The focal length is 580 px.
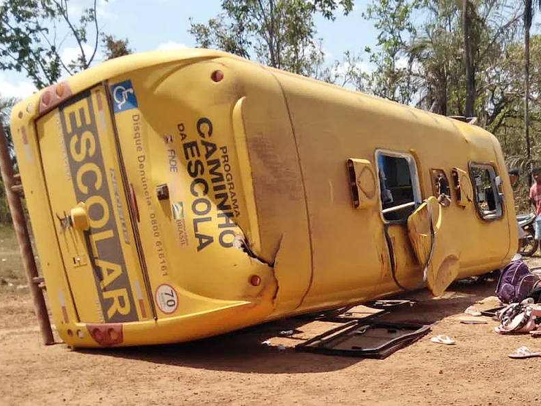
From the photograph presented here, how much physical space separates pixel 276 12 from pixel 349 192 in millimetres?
13863

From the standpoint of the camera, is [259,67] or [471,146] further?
[471,146]

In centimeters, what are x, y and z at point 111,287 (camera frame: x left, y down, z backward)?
(120, 64, -444)

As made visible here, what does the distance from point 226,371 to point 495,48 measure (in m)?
16.7

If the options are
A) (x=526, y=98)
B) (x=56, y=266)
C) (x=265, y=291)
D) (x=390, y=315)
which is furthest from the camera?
(x=526, y=98)

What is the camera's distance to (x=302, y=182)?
14.3ft

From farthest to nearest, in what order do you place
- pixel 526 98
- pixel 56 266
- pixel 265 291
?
pixel 526 98 > pixel 56 266 > pixel 265 291

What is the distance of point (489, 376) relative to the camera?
12.4 feet

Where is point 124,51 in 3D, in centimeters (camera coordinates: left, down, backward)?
(437, -451, -1751)

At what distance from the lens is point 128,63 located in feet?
14.2

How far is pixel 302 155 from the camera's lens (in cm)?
442

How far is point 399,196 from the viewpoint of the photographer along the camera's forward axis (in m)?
6.52

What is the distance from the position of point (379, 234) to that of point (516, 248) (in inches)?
145

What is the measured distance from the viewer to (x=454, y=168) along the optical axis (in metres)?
6.53

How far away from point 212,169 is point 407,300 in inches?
151

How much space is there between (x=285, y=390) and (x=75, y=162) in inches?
93.5

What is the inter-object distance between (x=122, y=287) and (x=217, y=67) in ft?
5.84

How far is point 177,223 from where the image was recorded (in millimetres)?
4157

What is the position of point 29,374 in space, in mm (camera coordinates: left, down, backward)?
(1690, 1198, -4138)

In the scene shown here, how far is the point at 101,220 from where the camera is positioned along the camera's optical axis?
14.6 feet

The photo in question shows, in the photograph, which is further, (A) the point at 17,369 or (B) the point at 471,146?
(B) the point at 471,146

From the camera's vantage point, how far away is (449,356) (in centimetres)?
440
